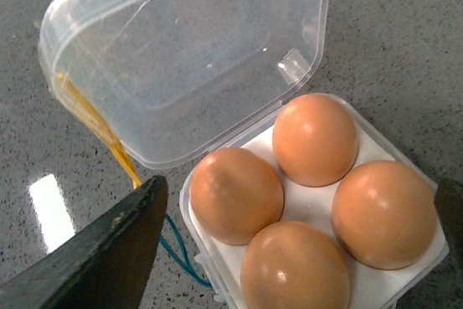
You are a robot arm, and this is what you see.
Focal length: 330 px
Question: From the gripper's perspective, how far above or below its aim is the smooth orange-brown egg at pixel 237,199 in cm? Leave out the unit. Positive means up.
Answer: -3.2

Question: Lateral offset direction of the smooth orange-brown egg at pixel 237,199 relative to the TCP: left or right?
Answer: left

Question: Given the gripper's current pointing direction, how far ahead of the fingertips is the smooth orange-brown egg at pixel 237,199 in cm? Leave out the unit.
Answer: 2.7

